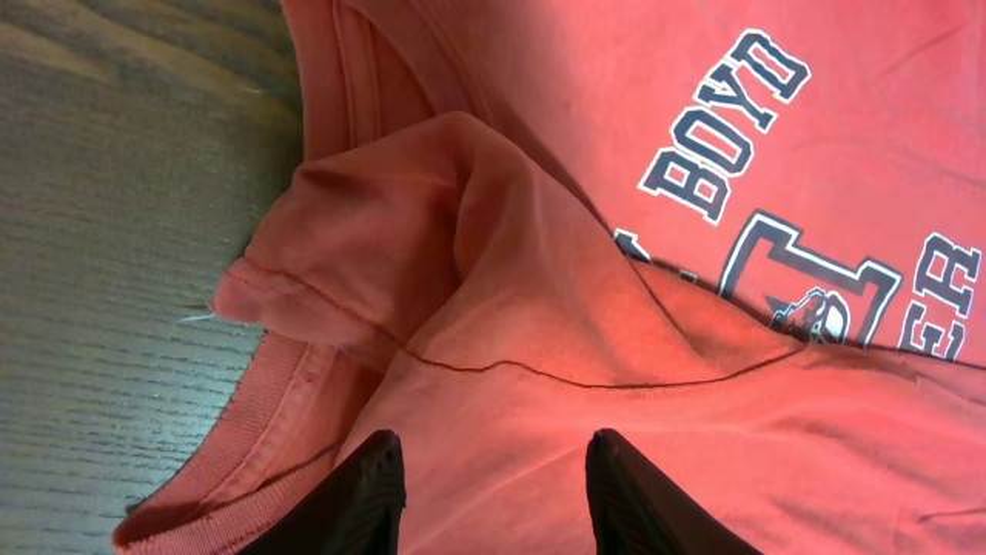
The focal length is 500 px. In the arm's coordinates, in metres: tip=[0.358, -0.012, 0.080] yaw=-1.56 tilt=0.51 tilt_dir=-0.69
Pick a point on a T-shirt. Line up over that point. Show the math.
T-shirt: at (478, 333)
Spot straight below the gripper: (426, 374)
Error right in the image ≈ 0.015 m
Error up in the image ≈ 0.012 m
Image right, in the arm's axes = (cos(yaw), sin(yaw)) = (cos(-1.56), sin(-1.56)) = (0.011, -1.000)
Image up, in the arm's axes = (-sin(yaw), cos(yaw)) = (1.000, 0.011)
Move = error right × image right + error up × image up = 0.015 × (0.011, -1.000) + 0.012 × (1.000, 0.011) = (0.012, -0.015) m
Target = tip + move = (0.358, -0.012) + (0.012, -0.015) = (0.370, -0.027) m
Length of the move = √(0.012² + (-0.015)²) = 0.019 m
Lined up already (within 0.02 m)? 0.019 < 0.02, so yes
